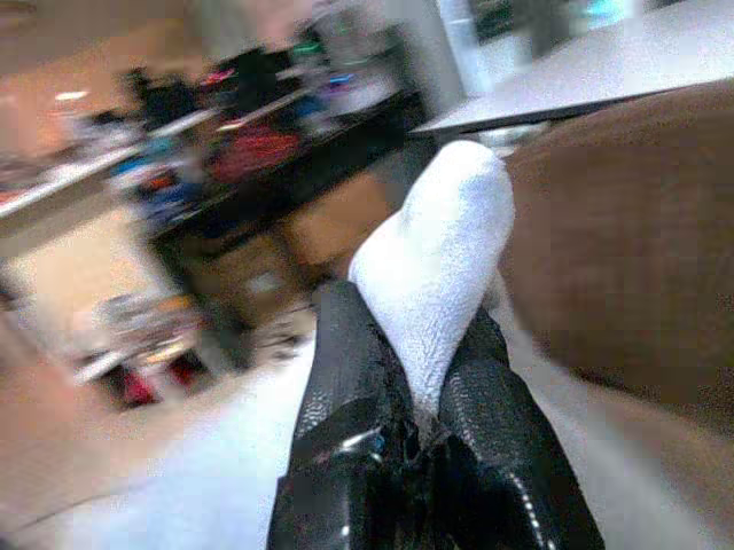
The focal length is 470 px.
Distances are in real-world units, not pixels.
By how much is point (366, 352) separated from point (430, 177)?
3.2 centimetres

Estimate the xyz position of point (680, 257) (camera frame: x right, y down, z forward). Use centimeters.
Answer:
(35.7, -1.5, 52.4)

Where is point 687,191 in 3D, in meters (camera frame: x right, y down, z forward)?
(0.359, -0.088, 0.515)

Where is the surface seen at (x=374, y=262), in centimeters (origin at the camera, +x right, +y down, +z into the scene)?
(0.1, -0.1, 7.8)

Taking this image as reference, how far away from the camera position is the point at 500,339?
7.1 cm

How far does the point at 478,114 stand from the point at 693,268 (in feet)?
1.924

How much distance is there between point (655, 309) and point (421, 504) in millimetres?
606

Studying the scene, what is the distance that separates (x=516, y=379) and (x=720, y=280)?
1.832 ft

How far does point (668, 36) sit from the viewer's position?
876 mm

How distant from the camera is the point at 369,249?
8.2 cm

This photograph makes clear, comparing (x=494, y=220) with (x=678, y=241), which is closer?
(x=494, y=220)

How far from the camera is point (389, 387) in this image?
64 millimetres

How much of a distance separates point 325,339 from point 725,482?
624 millimetres

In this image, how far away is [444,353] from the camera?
67mm

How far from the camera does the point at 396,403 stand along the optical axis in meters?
0.063

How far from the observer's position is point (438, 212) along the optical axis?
0.239ft

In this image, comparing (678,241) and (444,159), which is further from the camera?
(678,241)

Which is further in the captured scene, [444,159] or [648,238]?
[648,238]

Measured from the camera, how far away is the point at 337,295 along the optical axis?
0.082 m

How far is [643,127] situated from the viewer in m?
0.569

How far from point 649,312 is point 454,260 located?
0.601 m
